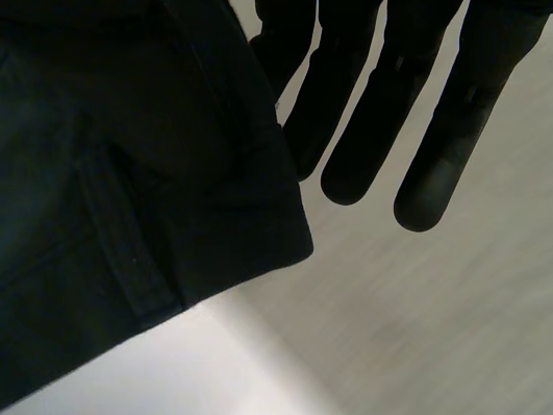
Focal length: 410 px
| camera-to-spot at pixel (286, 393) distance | 0.557 m |
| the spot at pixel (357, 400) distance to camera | 0.585 m |
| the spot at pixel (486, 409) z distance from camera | 0.523 m |
